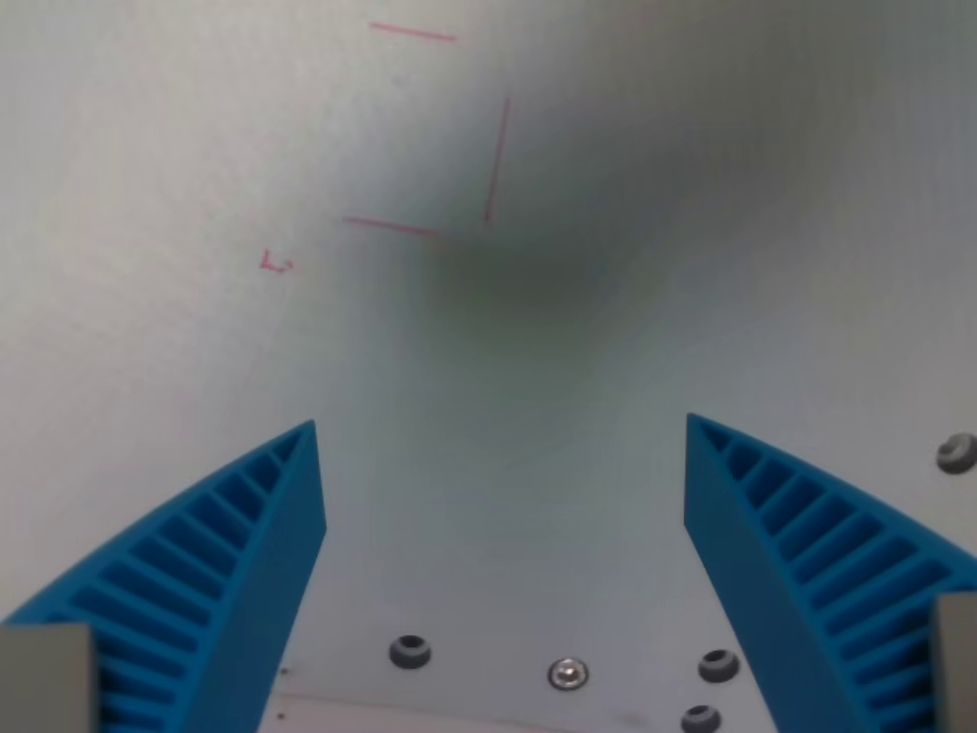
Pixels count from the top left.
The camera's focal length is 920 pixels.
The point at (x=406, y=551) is 0mm above the table.
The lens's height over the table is 331mm.
